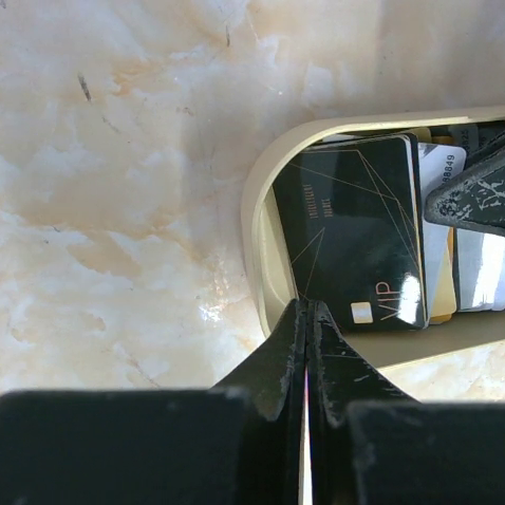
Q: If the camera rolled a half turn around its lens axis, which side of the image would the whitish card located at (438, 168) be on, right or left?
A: Left.
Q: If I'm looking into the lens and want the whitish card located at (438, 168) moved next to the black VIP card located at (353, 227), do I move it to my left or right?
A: Right.
